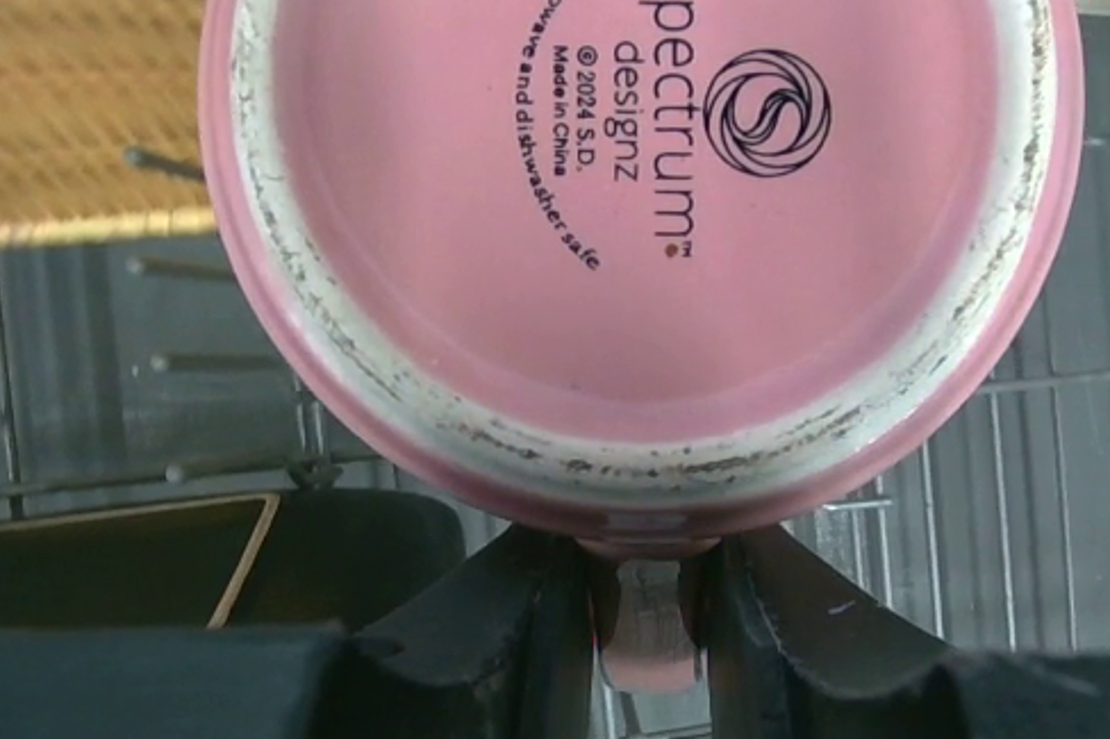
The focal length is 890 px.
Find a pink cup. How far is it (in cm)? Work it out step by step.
Location: (640, 146)
Edge pixels: (212, 186), (1072, 186)
Apparent span = 1072 - 212 = 860 px
Actual span ~ 7.7 cm
Distance = focal length * actual span / apparent span = 890 * 7.7 / 860 = 8.0 cm
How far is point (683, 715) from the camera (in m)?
0.322
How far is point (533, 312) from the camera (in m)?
0.079
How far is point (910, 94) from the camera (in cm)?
7.9
